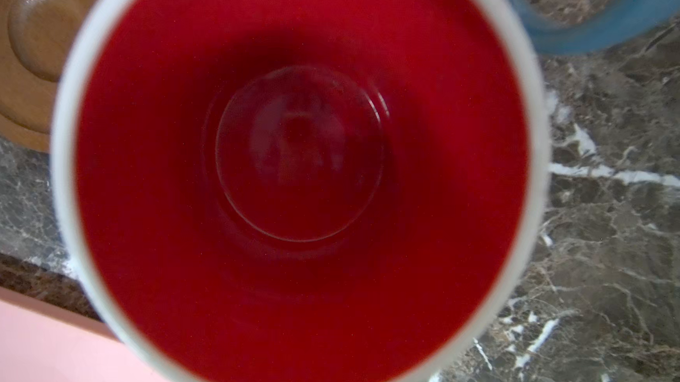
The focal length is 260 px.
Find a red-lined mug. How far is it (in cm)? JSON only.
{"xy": [301, 147], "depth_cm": 11.8}
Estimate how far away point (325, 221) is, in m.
0.12
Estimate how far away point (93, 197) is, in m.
0.05
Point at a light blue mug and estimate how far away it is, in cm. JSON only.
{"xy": [611, 25], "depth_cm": 5.8}
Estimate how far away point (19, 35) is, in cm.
12.8
